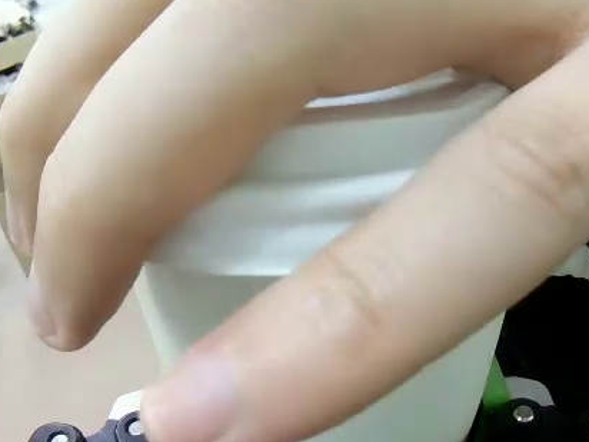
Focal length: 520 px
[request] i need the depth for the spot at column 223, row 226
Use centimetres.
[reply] 7.4
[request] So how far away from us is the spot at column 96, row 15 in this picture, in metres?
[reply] 0.079
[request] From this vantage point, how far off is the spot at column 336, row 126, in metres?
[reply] 0.069
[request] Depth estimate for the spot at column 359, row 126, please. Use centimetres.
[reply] 6.9
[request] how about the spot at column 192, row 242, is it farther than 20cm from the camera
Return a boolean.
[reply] False
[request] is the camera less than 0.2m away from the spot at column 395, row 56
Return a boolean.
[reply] True
